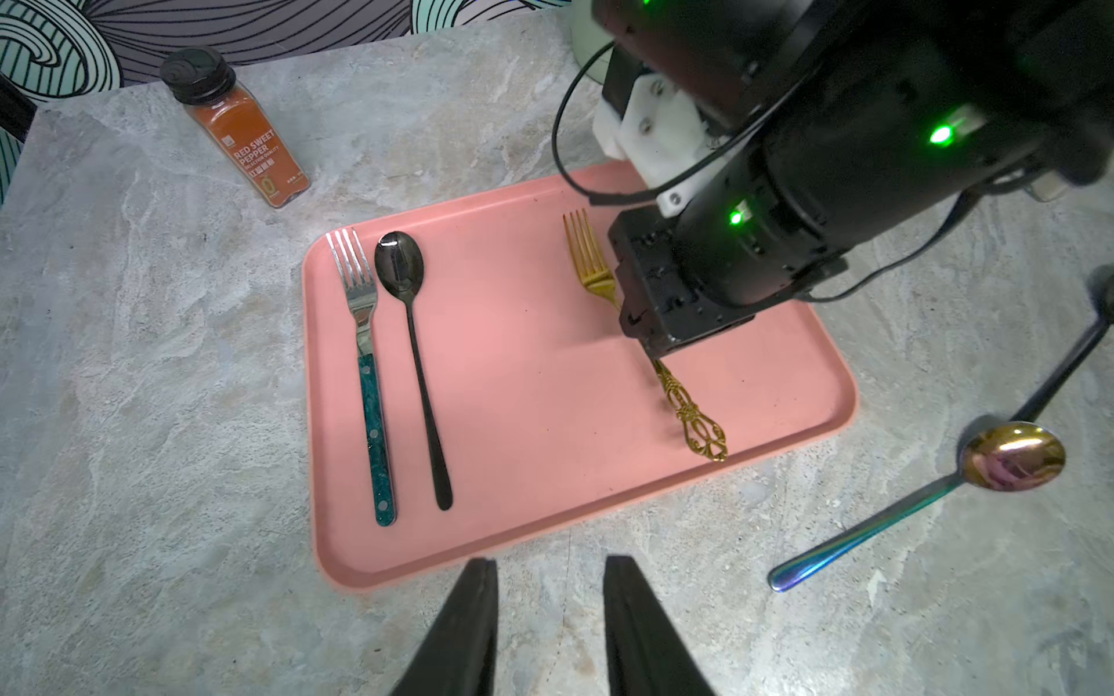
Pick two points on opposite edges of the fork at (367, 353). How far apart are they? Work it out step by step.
Physical size ≈ 22.7 cm
Opposite edges: (345, 228), (395, 513)
Apparent size = √((395 − 345)² + (513 − 228)²) = 289 px
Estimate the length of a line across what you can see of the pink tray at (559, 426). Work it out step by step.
Physical size ≈ 26.9 cm
Opposite edges: (495, 190), (599, 513)
Apparent size = √((599 − 495)² + (513 − 190)²) = 339 px
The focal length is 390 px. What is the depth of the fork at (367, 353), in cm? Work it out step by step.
Depth = focal length × physical size / apparent size = 390 × 22.7 / 289 = 30.6 cm
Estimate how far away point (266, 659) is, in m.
0.23
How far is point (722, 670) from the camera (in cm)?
22.6
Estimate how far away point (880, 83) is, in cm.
10.7
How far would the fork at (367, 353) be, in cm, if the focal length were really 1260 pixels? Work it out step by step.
Depth = focal length × physical size / apparent size = 1260 × 22.7 / 289 = 99.0 cm
